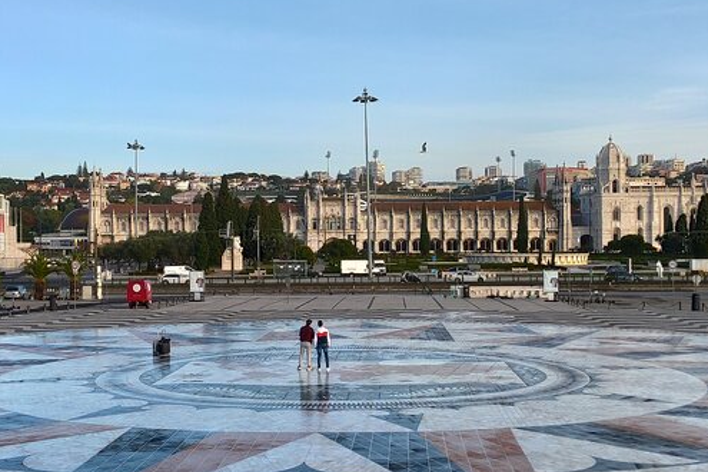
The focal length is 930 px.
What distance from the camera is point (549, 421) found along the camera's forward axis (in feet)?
52.1

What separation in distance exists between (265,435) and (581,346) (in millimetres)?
14275

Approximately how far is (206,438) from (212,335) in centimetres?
1631

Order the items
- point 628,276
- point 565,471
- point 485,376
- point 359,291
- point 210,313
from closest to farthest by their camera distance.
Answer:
1. point 565,471
2. point 485,376
3. point 210,313
4. point 359,291
5. point 628,276

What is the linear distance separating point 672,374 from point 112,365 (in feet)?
44.7

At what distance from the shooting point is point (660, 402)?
1759cm

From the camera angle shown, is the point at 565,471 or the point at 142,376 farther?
the point at 142,376

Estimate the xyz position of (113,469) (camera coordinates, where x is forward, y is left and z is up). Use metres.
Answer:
(12.90, 3.31, -3.22)

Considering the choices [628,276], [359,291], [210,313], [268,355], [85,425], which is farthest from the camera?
[628,276]

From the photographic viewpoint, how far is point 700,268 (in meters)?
72.5

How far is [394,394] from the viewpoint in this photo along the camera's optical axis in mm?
18623

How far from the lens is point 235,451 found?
45.6ft

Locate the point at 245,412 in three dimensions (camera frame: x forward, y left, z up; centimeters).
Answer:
(1700, 198, -322)

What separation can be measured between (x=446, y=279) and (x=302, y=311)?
24739 mm

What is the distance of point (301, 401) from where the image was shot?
59.2ft

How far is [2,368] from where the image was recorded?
23.2m

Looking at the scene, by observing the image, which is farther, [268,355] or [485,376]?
[268,355]

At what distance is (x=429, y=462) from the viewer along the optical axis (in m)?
13.1

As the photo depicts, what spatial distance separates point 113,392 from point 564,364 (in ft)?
35.9

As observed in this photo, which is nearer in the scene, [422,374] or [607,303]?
[422,374]

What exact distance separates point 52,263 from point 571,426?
137 ft

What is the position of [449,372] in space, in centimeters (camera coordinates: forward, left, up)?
(2158, -224, -319)

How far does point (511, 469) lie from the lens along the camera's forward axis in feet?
41.6
